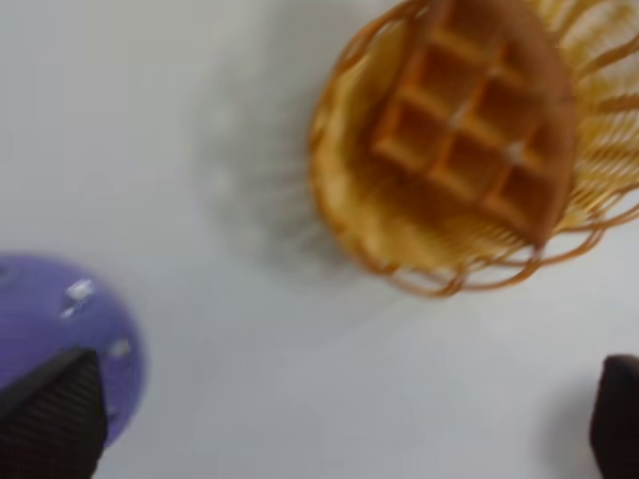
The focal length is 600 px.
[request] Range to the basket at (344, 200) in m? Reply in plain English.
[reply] 0.229 m from the camera.
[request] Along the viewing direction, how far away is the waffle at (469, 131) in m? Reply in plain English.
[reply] The waffle at (469, 131) sits about 0.201 m away.
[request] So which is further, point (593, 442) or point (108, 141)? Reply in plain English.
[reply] That's point (108, 141).
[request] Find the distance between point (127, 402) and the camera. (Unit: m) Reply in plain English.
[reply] Estimated at 0.234 m.
